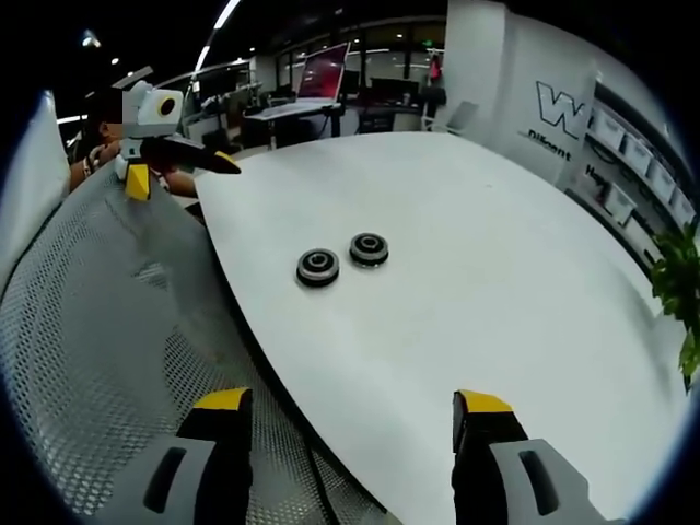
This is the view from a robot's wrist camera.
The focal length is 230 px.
Operator: Tell which is farther away: point <511, 422> or point <335, 96>.
Robot: point <335, 96>
Operator: Tell which is farther away: point <330, 177> or point <380, 364>.
Robot: point <330, 177>
Operator: Tell which is farther away: point <267, 223> or point <392, 142>.
Robot: point <392, 142>
Operator: How far into the scene is point <483, 326>, counting from the camera? Answer in cm.
Robot: about 20.7 cm
